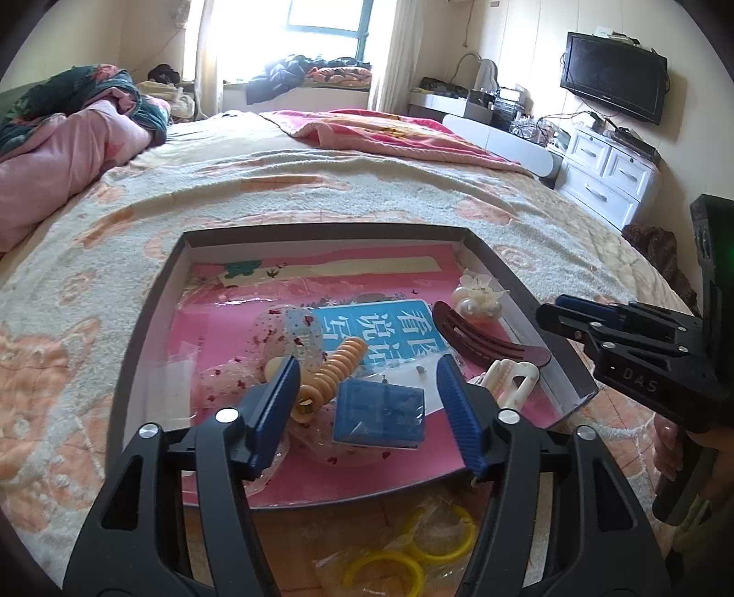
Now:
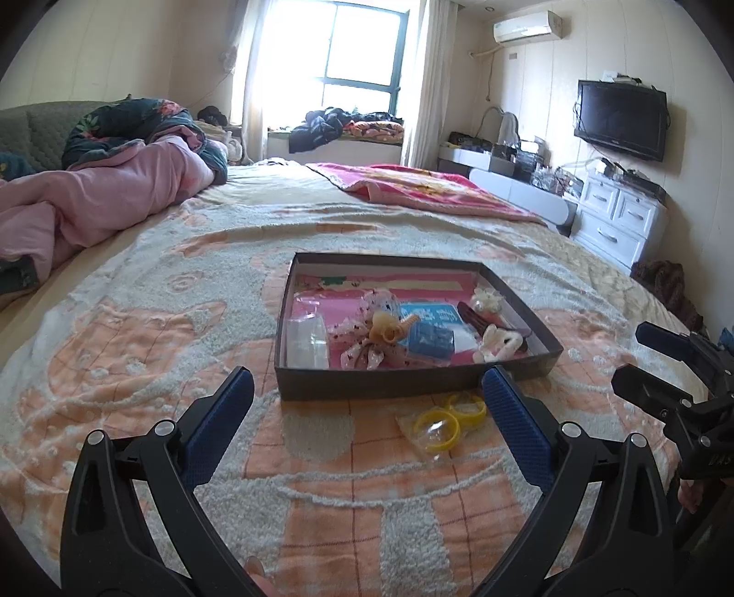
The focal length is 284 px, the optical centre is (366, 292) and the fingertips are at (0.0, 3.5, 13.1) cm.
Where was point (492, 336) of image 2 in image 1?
[496, 376]
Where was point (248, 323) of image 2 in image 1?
[116, 358]
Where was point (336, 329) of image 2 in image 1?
[215, 380]
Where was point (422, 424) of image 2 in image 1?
[358, 573]
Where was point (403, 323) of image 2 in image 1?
[328, 370]
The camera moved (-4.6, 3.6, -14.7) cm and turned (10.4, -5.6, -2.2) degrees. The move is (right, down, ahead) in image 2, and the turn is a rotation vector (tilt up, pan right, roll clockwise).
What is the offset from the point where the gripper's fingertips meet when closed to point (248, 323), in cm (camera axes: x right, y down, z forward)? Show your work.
In image 1: (116, 358)
Lens distortion: too large to triangulate
Estimated depth ~ 30.7 cm
Right of the camera ~ -13.6 cm
Down from the camera ~ 3.5 cm
Offset = (right, down, depth) - fingertips = (-13.6, 3.5, 30.7) - (0.0, 3.5, 13.1) = (-13.6, 0.0, 17.6) cm
Between the fingers? no
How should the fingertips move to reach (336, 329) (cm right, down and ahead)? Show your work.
In image 1: (215, 380)
Lens distortion: too large to triangulate
Estimated depth ~ 28.3 cm
Right of the camera = (x - centre x) * depth / focal length = (336 - 366) * 28.3 / 284 = -3.0 cm
Down from the camera = (y - centre y) * depth / focal length = (329 - 292) * 28.3 / 284 = 3.7 cm
Offset = (right, down, depth) - fingertips = (-3.0, 3.7, 28.3) - (0.0, 3.5, 13.1) = (-3.0, 0.2, 15.2) cm
Between the fingers? no
